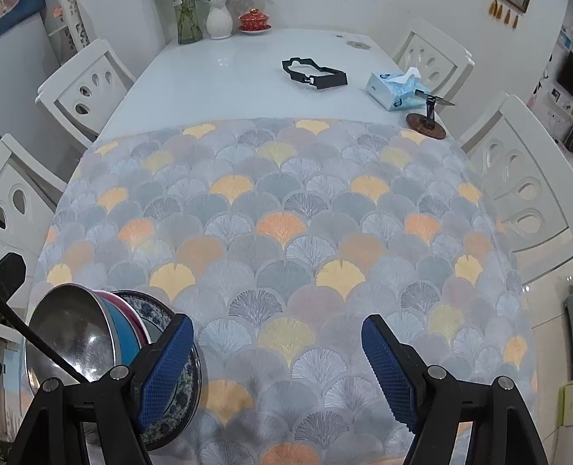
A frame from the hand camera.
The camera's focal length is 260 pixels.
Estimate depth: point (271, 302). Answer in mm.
The depth is 270 mm.
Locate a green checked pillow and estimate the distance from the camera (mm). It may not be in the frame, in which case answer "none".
none
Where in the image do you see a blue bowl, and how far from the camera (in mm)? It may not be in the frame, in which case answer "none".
(122, 340), 138 mm
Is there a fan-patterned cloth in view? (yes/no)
yes
